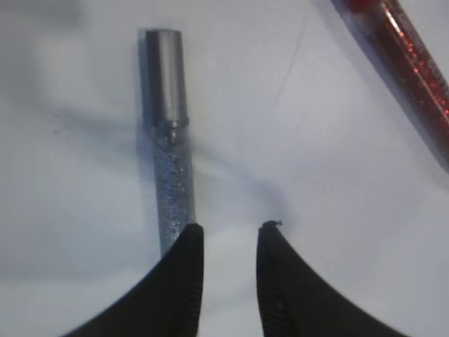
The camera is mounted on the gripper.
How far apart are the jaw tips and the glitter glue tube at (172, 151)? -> I estimate 4.1 centimeters.
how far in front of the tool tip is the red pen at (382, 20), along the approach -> 2.9 centimeters in the pointing direction.
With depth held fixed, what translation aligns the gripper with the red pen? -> It needs 5.2 centimeters right and 7.4 centimeters up.
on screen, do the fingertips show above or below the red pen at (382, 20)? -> The fingertips appear below the red pen at (382, 20) in the camera image.
